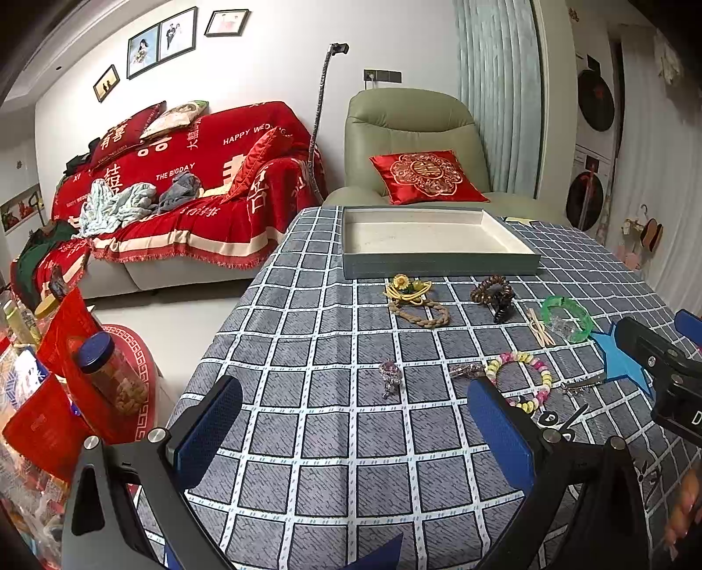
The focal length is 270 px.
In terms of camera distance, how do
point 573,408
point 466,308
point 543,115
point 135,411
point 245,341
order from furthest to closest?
point 543,115 → point 135,411 → point 466,308 → point 245,341 → point 573,408

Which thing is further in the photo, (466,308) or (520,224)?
(520,224)

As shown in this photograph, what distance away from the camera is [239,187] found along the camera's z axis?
103.8cm

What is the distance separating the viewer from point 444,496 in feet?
0.429

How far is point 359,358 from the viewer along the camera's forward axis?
0.236 metres

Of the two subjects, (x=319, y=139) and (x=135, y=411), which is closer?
(x=135, y=411)

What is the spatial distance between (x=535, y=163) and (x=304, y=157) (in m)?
1.214

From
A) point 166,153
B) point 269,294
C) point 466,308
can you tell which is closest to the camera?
point 466,308

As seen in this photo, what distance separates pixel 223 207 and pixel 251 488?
1117 millimetres

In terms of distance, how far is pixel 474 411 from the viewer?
0.099 metres

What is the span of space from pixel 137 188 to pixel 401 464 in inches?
70.50

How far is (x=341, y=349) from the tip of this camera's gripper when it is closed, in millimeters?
115

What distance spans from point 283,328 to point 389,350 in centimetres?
11.2

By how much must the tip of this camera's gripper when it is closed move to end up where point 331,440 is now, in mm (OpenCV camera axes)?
(-16, 64, 40)

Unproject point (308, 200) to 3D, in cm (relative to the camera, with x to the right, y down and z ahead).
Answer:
(-16.9, -36.9, 94.8)

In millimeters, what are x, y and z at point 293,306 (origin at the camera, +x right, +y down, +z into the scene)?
(-70, 8, 306)

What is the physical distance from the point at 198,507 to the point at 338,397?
0.459ft

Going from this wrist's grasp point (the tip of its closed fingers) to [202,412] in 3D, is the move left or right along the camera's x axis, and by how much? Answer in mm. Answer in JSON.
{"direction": "left", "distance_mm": 51}

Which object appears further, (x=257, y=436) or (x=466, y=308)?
(x=466, y=308)

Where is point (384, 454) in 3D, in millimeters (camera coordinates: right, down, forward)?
(20, 104, 161)

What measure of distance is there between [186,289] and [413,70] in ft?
6.776

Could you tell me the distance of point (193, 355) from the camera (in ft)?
3.209

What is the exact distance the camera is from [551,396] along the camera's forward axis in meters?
0.181

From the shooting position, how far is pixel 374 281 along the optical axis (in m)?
0.339

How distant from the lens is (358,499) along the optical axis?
136 mm

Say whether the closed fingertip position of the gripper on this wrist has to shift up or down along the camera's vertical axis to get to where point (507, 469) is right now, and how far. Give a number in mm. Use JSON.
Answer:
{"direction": "down", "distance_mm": 20}

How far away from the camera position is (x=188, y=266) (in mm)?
1053
